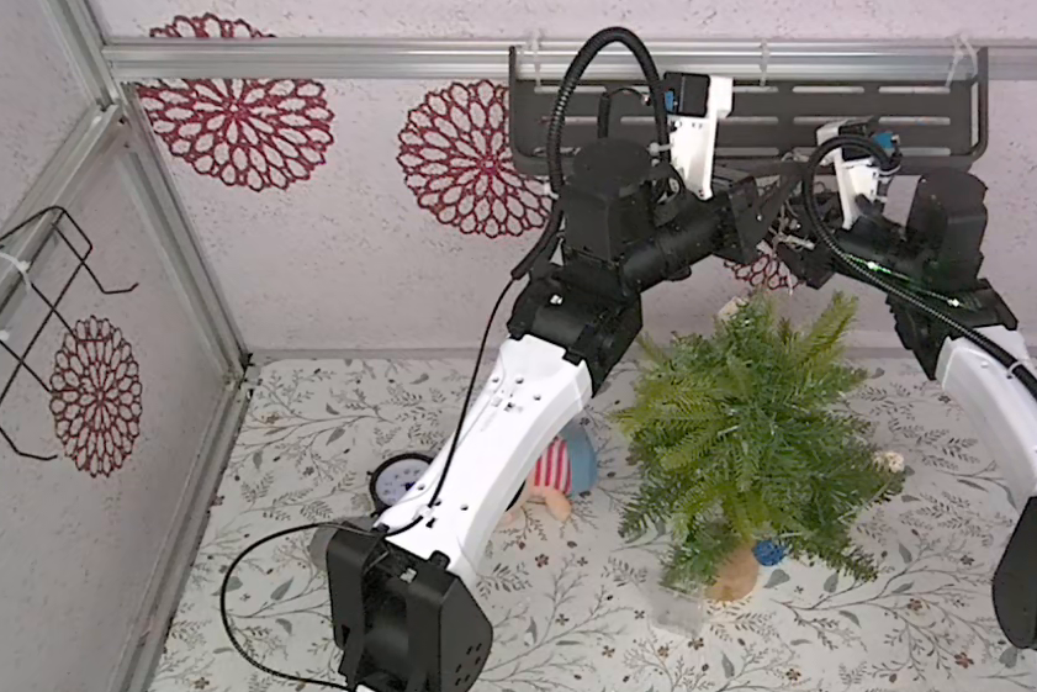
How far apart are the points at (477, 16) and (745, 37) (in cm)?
27.3
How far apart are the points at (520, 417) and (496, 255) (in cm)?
58.3
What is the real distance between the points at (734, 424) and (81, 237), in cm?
64.2
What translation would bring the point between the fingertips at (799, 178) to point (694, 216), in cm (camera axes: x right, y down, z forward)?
-9.3, 4.7, -5.9
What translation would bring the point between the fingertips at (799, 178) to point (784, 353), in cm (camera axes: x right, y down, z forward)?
-0.8, 14.5, 2.8
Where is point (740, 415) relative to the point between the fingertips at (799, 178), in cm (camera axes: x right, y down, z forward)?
-5.1, 20.0, -0.6
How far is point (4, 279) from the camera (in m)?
0.781
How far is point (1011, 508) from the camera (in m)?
1.083
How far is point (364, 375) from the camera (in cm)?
121.9
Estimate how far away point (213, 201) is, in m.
1.093
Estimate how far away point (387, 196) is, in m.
1.093
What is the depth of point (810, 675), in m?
0.947
